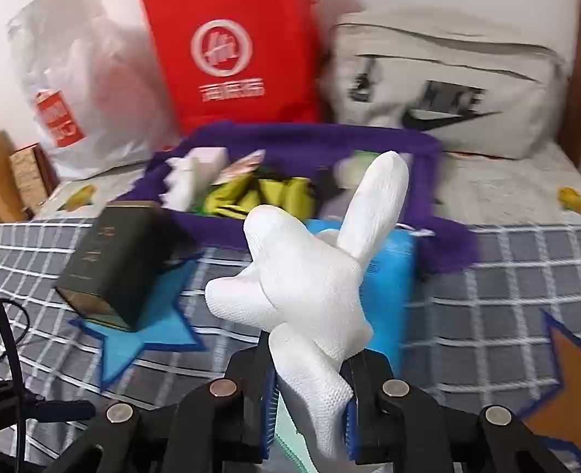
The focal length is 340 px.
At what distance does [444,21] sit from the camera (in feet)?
1.21

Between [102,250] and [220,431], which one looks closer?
[220,431]

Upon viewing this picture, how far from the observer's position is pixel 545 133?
44.6cm

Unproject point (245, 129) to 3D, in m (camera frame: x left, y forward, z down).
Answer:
(0.067, 0.475, -0.156)

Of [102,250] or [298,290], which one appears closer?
[298,290]

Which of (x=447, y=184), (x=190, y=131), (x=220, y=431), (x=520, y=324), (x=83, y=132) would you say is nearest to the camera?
(x=220, y=431)

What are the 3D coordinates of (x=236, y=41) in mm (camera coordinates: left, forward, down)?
(76, 396, -261)

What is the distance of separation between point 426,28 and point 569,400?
450 millimetres

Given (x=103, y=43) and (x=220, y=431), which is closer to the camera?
(x=220, y=431)

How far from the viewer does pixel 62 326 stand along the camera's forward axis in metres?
0.30

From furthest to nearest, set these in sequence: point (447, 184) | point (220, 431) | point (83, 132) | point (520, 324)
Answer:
point (83, 132)
point (447, 184)
point (520, 324)
point (220, 431)

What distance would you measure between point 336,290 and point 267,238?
1.20 inches

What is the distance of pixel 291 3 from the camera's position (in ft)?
1.14

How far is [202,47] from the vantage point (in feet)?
1.34

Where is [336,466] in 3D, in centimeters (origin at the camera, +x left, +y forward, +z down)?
(-1.2, 8.1, 6.7)

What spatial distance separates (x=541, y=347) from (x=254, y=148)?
433mm

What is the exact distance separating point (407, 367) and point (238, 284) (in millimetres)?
176

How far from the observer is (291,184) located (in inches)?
13.78

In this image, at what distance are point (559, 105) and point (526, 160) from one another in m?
0.25

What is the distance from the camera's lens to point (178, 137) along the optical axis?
0.55 metres

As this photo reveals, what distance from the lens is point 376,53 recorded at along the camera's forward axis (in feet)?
1.26

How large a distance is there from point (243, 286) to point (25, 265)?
46.5 centimetres

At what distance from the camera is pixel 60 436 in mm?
208
